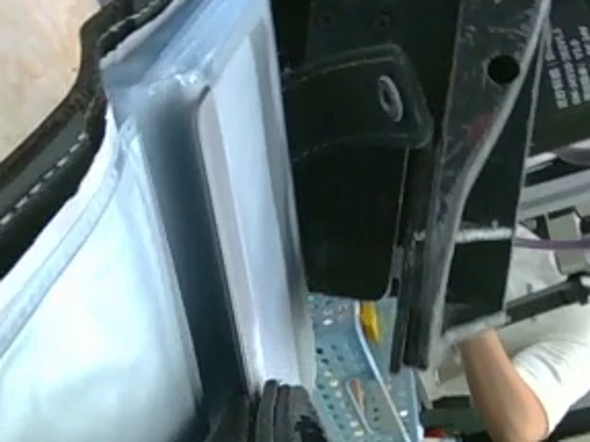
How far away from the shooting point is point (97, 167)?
123 mm

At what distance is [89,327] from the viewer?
11.7 centimetres

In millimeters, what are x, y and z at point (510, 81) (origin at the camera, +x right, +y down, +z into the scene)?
(51, -33, 217)

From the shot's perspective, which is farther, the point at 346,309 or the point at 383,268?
the point at 346,309

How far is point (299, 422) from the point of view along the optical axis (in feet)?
0.42

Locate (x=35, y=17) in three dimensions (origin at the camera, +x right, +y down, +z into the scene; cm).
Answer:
(-16.7, -13.0, 57.7)

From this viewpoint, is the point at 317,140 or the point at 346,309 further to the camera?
the point at 346,309

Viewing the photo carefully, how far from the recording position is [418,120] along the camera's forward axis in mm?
223

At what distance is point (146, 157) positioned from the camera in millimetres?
134

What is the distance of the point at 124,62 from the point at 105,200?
0.02m

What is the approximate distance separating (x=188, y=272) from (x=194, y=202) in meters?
0.01

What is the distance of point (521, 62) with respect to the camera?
216 millimetres

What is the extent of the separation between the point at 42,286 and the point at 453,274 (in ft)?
0.47

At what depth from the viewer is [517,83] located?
8.44 inches

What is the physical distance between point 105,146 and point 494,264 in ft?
0.44

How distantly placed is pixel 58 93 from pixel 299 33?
367 millimetres

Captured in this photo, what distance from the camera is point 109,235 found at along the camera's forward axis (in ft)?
0.41

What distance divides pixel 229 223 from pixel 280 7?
10.9 cm

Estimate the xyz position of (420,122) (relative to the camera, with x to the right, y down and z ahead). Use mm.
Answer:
(31, -24, 222)

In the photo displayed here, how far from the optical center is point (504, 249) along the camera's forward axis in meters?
0.23
